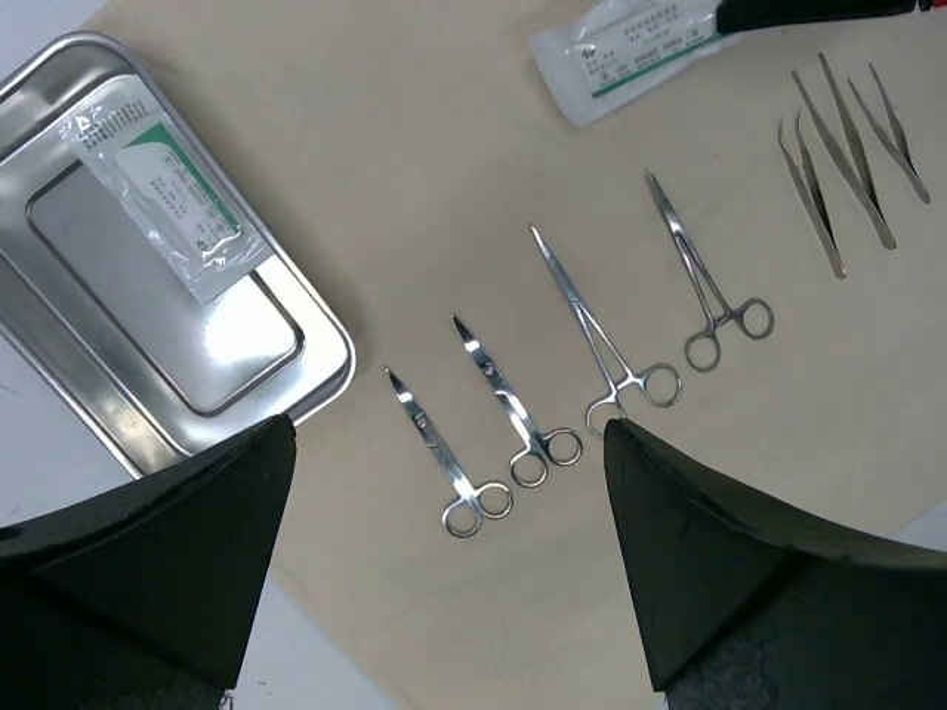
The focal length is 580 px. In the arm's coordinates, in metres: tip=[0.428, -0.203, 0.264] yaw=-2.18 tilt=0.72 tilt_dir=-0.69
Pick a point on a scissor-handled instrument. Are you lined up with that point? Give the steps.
Scissor-handled instrument: at (468, 496)
Going straight down, the gripper lands at: (441, 328)
Error right in the image ≈ 0.019 m
Error up in the image ≈ -0.118 m
Image right, in the arm's axes = (cos(yaw), sin(yaw)) = (cos(-2.18), sin(-2.18)) = (-0.572, -0.820)
Image up, in the arm's axes = (-sin(yaw), cos(yaw)) = (0.820, -0.572)
Move = error right × image right + error up × image up = 0.019 × (-0.572, -0.820) + (-0.118) × (0.820, -0.572) = (-0.108, 0.052) m
New position = tip + move = (0.428, -0.203) + (-0.108, 0.052) = (0.320, -0.151) m
Length of the move = √((-0.108)² + 0.052²) = 0.120 m
Lined up (within 0.02 m)? 0.120 ≥ 0.02, so no
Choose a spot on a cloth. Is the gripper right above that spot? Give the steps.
Cloth: at (395, 139)
Going straight down, the gripper lands at: (441, 328)
Error right in the image ≈ -0.027 m
Error up in the image ≈ 0.116 m
Image right, in the arm's axes = (cos(yaw), sin(yaw)) = (cos(-2.18), sin(-2.18)) = (-0.572, -0.820)
Image up, in the arm's axes = (-sin(yaw), cos(yaw)) = (0.820, -0.572)
Move = error right × image right + error up × image up = -0.027 × (-0.572, -0.820) + 0.116 × (0.820, -0.572) = (0.111, -0.044) m
New position = tip + move = (0.428, -0.203) + (0.111, -0.044) = (0.539, -0.247) m
Length of the move = √(0.111² + (-0.044)²) = 0.119 m
Lined up (within 0.02 m)? 0.119 ≥ 0.02, so no
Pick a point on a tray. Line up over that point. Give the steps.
Tray: at (166, 373)
Going straight down, the gripper lands at: (441, 328)
Error right in the image ≈ -0.177 m
Error up in the image ≈ -0.029 m
Image right, in the arm's axes = (cos(yaw), sin(yaw)) = (cos(-2.18), sin(-2.18)) = (-0.572, -0.820)
Image up, in the arm's axes = (-sin(yaw), cos(yaw)) = (0.820, -0.572)
Move = error right × image right + error up × image up = -0.177 × (-0.572, -0.820) + (-0.029) × (0.820, -0.572) = (0.077, 0.162) m
New position = tip + move = (0.428, -0.203) + (0.077, 0.162) = (0.505, -0.041) m
Length of the move = √(0.077² + 0.162²) = 0.179 m
Lined up to begin with (within 0.02 m)? 0.179 ≥ 0.02, so no
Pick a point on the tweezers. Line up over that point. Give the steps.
Tweezers: at (804, 178)
Going straight down, the gripper lands at: (441, 328)
Error right in the image ≈ 0.238 m
Error up in the image ≈ 0.099 m
Image right, in the arm's axes = (cos(yaw), sin(yaw)) = (cos(-2.18), sin(-2.18)) = (-0.572, -0.820)
Image up, in the arm's axes = (-sin(yaw), cos(yaw)) = (0.820, -0.572)
Move = error right × image right + error up × image up = 0.238 × (-0.572, -0.820) + 0.099 × (0.820, -0.572) = (-0.055, -0.252) m
New position = tip + move = (0.428, -0.203) + (-0.055, -0.252) = (0.373, -0.455) m
Length of the move = √((-0.055)² + (-0.252)²) = 0.258 m
Lined up to begin with (within 0.02 m)? 0.258 ≥ 0.02, so no
